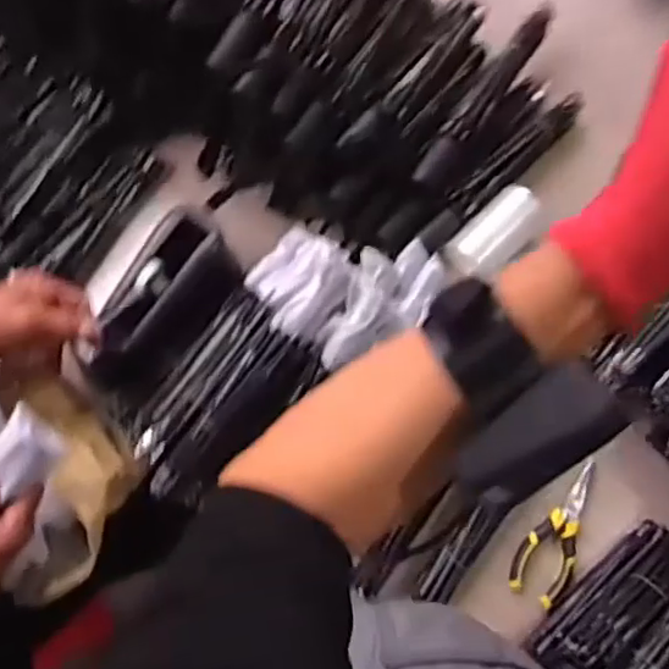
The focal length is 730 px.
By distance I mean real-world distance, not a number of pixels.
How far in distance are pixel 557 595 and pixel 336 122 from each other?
538 mm

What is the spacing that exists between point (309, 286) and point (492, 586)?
36.3 cm

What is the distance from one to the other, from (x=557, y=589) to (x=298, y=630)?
1.814 ft

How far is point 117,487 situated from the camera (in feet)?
2.43

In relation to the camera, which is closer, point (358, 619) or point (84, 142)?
point (358, 619)

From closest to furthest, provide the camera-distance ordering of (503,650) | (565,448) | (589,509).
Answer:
1. (565,448)
2. (503,650)
3. (589,509)

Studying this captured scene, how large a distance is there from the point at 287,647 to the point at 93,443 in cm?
54.4

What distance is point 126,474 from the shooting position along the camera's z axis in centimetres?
75.3

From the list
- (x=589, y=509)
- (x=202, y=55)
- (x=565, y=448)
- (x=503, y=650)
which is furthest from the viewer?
(x=589, y=509)

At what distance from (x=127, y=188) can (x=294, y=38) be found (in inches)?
10.15

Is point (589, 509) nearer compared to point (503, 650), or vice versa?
point (503, 650)

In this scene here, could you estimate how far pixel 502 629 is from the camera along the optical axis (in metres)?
0.74

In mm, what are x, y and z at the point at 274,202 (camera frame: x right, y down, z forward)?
(-68, -149, 833)

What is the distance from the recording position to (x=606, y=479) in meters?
0.78

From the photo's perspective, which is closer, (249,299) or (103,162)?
(249,299)

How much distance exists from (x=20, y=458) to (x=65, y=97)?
403 millimetres

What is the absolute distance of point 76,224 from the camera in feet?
2.68

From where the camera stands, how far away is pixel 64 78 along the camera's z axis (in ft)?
2.64

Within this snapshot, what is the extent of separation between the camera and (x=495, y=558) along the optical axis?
753 millimetres

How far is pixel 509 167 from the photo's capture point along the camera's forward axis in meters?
0.84

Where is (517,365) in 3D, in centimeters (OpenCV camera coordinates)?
(7.4, 1.3, 29.8)

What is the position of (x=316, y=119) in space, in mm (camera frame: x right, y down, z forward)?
(-18, -218, 753)

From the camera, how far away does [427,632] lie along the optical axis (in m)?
0.48
